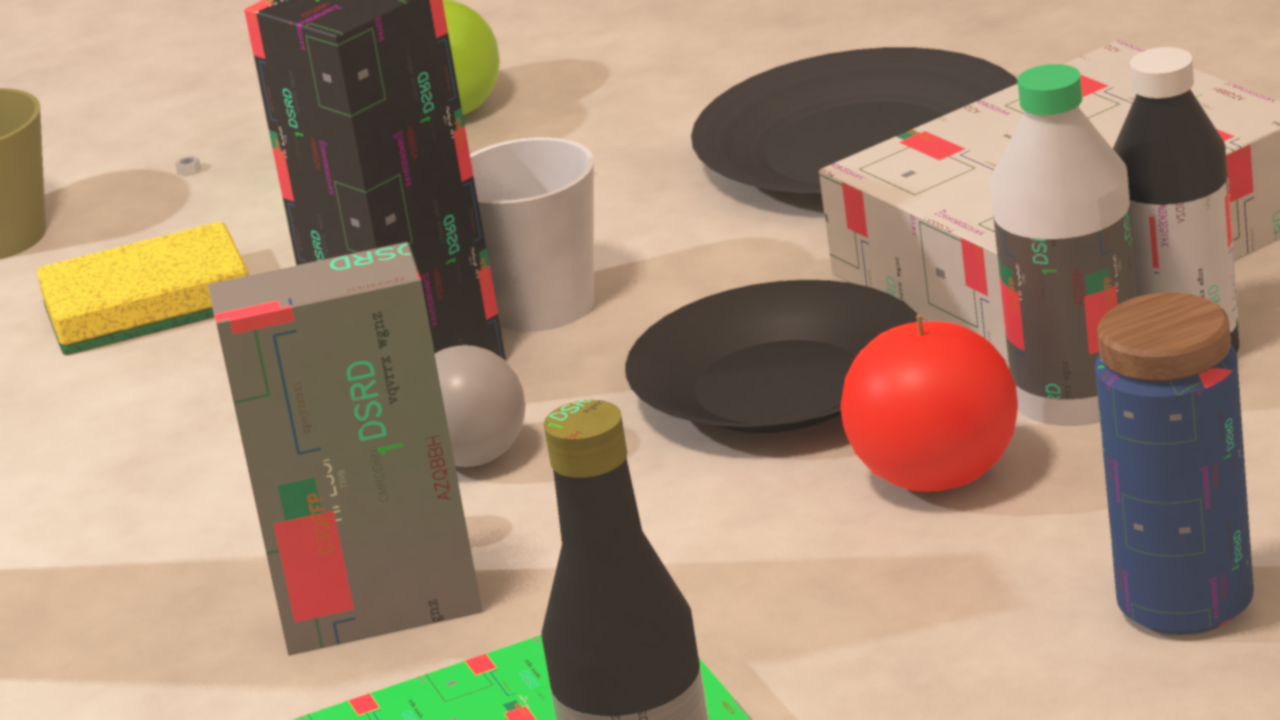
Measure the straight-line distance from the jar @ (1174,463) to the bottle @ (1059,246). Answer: Around 21cm, point to point.
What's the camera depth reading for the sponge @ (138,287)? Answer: 205cm, roughly.
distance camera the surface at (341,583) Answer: 172cm from the camera.
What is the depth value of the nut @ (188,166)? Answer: Roughly 223cm.
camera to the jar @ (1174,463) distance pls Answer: Its depth is about 160cm.
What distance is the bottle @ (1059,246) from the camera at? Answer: It's roughly 178cm from the lens.
